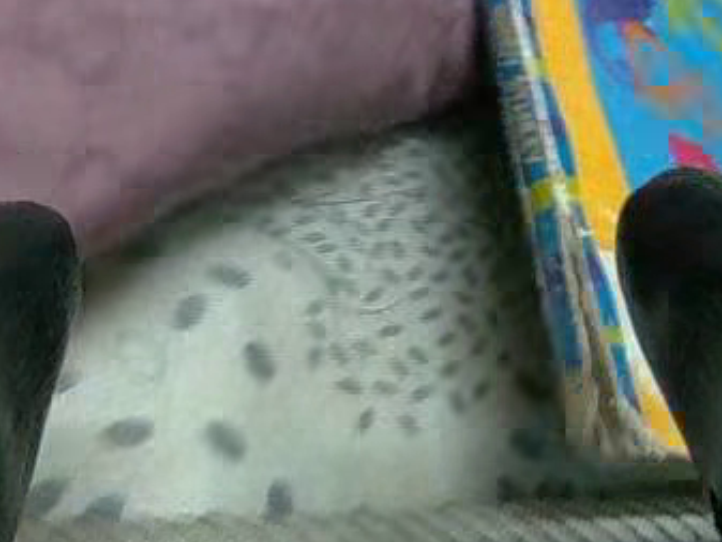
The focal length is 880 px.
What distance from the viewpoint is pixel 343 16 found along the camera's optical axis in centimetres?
15.3

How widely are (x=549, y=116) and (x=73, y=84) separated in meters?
0.10

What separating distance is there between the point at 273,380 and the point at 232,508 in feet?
0.08

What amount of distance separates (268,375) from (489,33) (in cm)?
9.2

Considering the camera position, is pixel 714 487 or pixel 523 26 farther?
pixel 523 26

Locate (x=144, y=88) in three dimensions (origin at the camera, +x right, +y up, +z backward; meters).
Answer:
(-0.033, 0.028, -0.128)

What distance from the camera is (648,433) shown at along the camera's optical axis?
15.2 centimetres

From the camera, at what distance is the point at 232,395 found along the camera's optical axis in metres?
0.15

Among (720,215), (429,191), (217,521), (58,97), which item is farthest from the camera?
(429,191)

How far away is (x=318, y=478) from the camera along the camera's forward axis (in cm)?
15.2

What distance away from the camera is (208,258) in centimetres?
16.7

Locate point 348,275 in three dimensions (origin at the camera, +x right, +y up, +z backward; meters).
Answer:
(-0.003, -0.001, -0.178)

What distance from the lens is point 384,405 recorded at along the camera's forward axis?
0.545 ft

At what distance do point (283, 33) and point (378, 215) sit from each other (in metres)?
0.06

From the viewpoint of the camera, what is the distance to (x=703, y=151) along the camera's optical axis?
0.21 m

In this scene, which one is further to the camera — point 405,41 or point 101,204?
point 405,41

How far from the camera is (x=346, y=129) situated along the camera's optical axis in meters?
0.18

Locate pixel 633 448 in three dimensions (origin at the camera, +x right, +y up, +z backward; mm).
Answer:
(45, -29, -152)

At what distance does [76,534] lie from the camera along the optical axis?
132mm

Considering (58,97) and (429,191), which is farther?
(429,191)

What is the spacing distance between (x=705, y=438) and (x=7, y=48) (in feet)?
0.33

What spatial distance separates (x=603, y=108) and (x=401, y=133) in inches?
1.78

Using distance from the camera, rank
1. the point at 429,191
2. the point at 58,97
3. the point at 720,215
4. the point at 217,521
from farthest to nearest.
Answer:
the point at 429,191 > the point at 217,521 > the point at 58,97 > the point at 720,215
